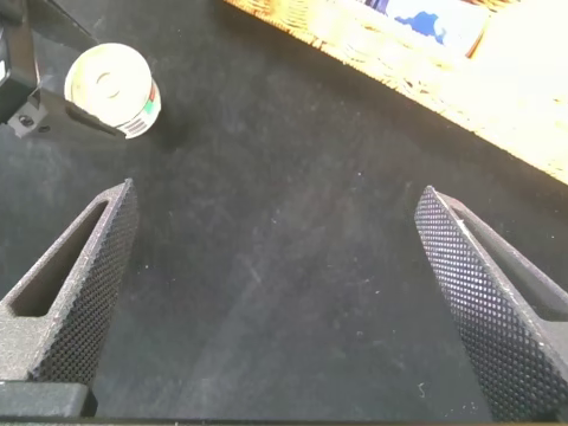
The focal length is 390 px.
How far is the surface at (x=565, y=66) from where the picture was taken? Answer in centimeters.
27.6 centimeters
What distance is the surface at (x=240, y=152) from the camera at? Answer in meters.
0.309 meters
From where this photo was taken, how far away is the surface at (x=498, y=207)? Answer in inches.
12.1 inches
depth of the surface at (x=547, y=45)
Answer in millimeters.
274 millimeters
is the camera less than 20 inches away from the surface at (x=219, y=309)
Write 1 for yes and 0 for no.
1
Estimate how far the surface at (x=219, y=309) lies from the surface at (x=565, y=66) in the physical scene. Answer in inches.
11.6 inches
